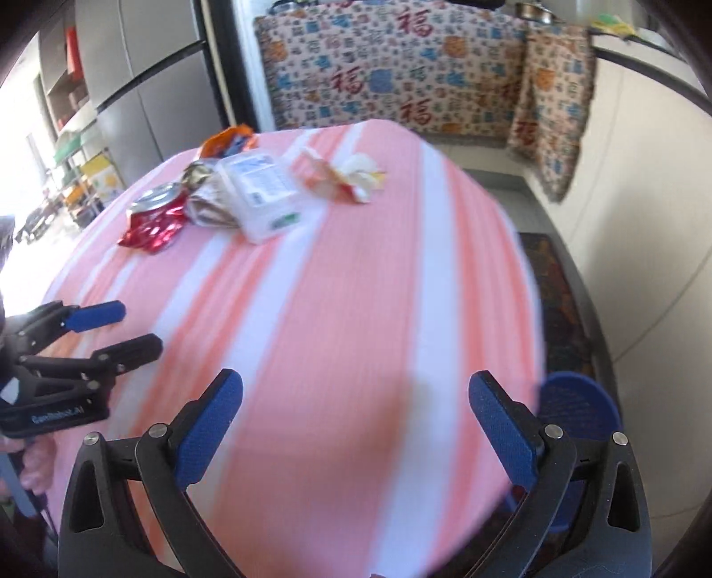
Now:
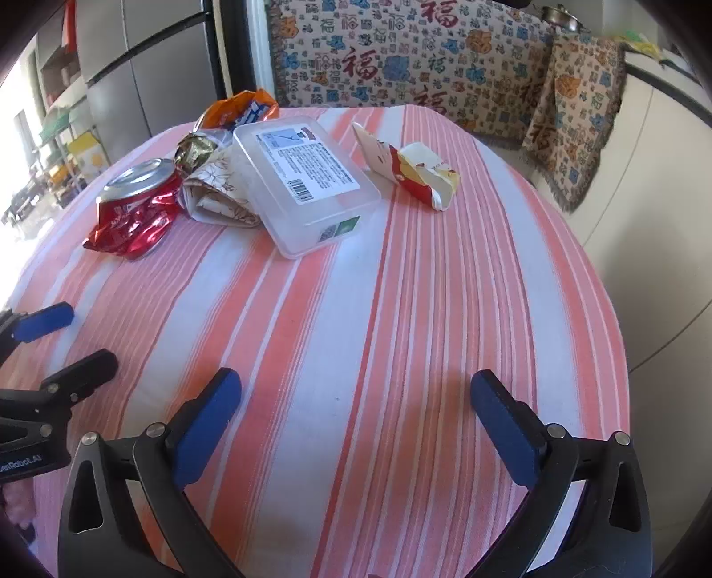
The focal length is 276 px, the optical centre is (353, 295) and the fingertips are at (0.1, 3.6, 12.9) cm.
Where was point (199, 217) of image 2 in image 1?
[200, 223]
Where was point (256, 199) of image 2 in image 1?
[235, 208]
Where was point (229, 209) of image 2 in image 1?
[220, 216]
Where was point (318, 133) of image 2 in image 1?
[276, 158]
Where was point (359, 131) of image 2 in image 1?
[307, 152]
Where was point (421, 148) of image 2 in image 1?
[360, 157]
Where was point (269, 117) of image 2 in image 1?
[249, 147]
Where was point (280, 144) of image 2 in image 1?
[247, 170]
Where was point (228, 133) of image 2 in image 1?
[219, 161]
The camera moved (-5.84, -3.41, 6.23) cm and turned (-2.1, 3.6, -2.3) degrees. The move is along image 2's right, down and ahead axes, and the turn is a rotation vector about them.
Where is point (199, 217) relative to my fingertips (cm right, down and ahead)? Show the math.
Same point in image 1: (200, 223)
Lens distortion: too large to triangulate
Estimated depth ≈ 17.5 cm
Right of the camera ≈ -11.3 cm
Down from the camera ≈ -5.8 cm
Offset = (right, down, depth) - fingertips = (-11.3, -5.8, 17.5) - (0.1, 3.6, 12.9) = (-11.4, -9.4, 4.6) cm
Between the fingers? no
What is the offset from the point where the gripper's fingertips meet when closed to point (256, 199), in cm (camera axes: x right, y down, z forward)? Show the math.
Same point in image 1: (235, 208)
Lens distortion: too large to triangulate
Estimated depth ≈ 14.3 cm
Right of the camera ≈ -5.5 cm
Down from the camera ≈ -5.5 cm
Offset = (right, down, depth) - fingertips = (-5.5, -5.5, 14.3) - (0.1, 3.6, 12.9) = (-5.6, -9.1, 1.4) cm
Between the fingers? no
